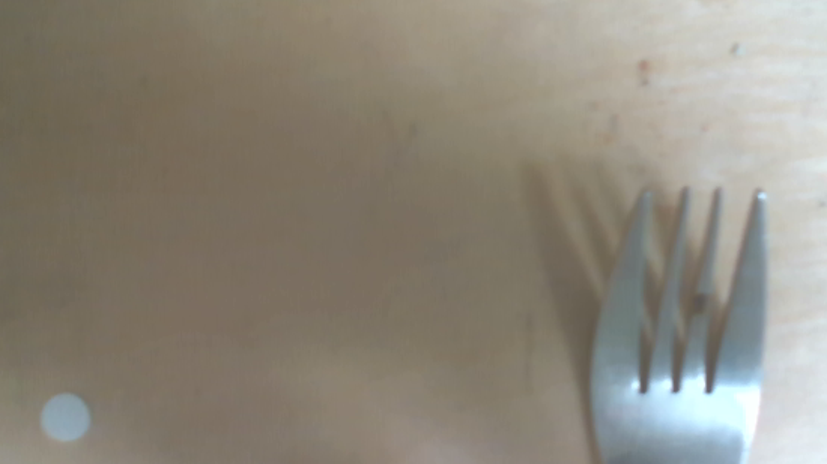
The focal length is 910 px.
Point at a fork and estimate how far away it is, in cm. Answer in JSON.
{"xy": [674, 415], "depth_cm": 15.2}
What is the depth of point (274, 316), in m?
0.153
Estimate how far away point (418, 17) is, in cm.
15.2
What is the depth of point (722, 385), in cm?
15.1
